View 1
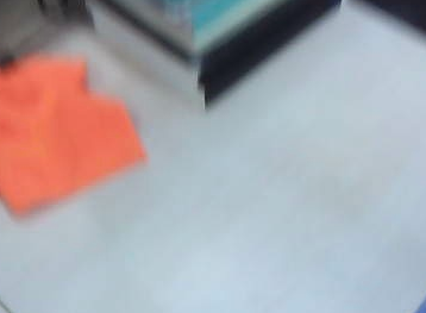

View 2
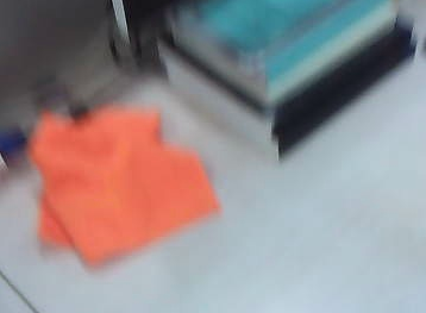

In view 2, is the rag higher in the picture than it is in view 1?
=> No.
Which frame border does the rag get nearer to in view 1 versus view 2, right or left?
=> Left.
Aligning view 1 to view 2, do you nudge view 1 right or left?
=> Right.
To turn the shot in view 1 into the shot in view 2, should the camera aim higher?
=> Yes.
